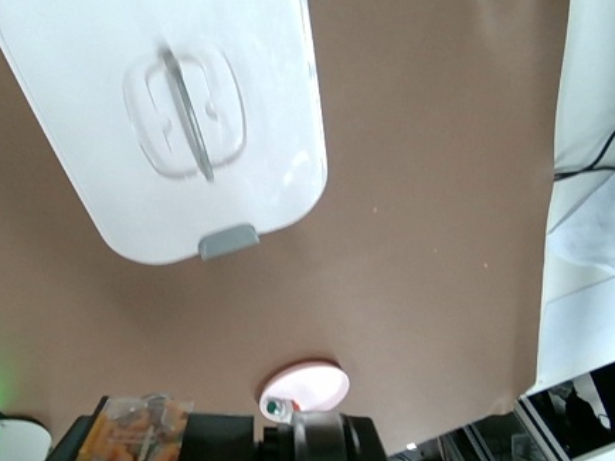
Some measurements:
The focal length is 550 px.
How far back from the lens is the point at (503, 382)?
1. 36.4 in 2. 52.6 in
2
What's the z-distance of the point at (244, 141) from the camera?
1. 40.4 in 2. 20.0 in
2
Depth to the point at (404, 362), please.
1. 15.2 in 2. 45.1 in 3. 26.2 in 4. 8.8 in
2
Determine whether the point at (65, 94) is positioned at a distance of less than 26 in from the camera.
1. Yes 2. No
1
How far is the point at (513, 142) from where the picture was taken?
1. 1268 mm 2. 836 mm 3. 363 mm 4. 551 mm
2
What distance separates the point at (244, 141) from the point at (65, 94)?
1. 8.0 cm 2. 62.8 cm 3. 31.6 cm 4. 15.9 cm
4
